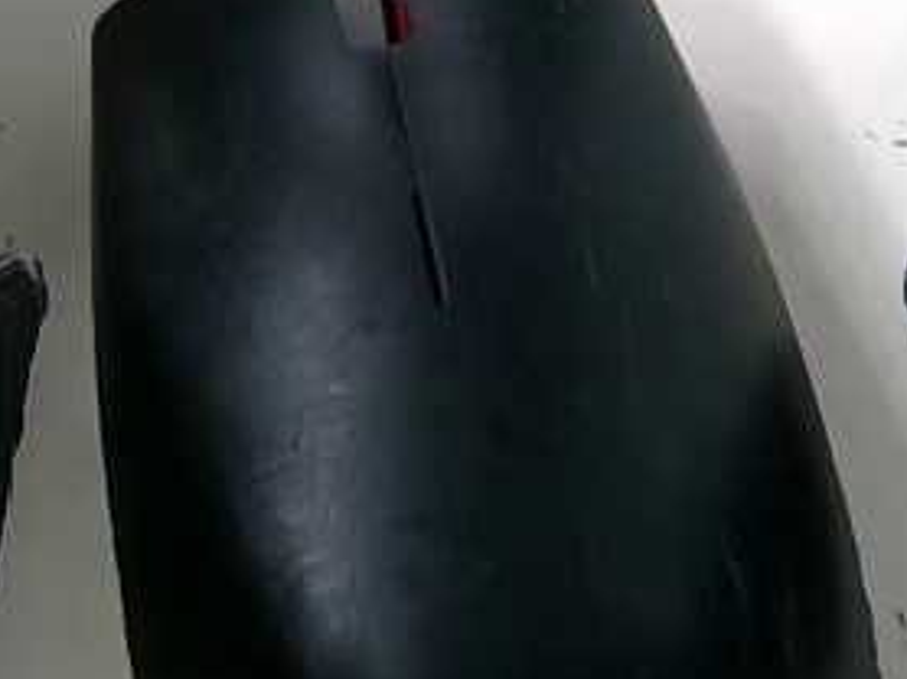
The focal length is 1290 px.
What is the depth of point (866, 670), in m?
0.10
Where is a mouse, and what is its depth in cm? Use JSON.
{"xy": [497, 612], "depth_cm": 8.7}
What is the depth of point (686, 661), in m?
0.09
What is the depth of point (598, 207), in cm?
11.1
